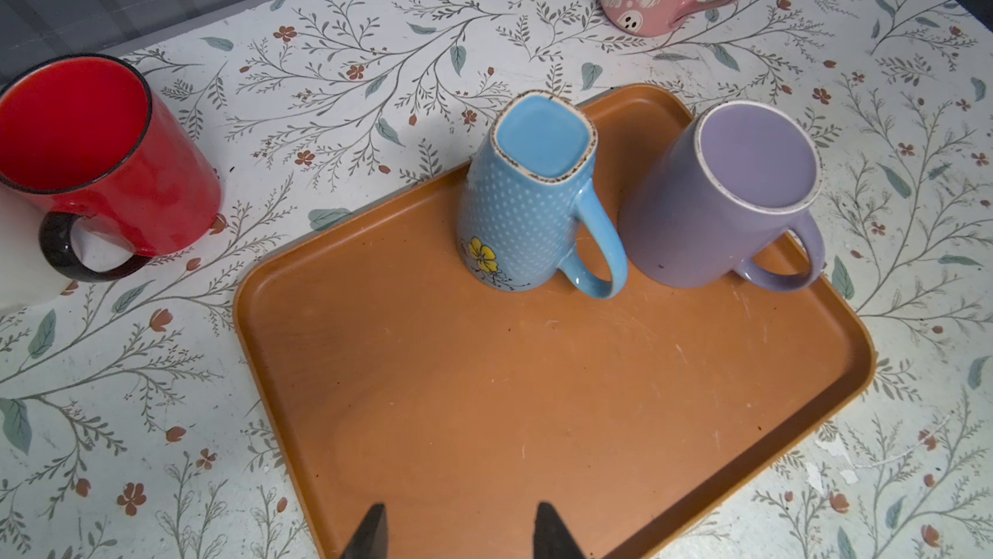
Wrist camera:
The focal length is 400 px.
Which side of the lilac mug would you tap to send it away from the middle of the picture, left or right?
left
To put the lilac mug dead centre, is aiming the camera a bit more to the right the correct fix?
yes
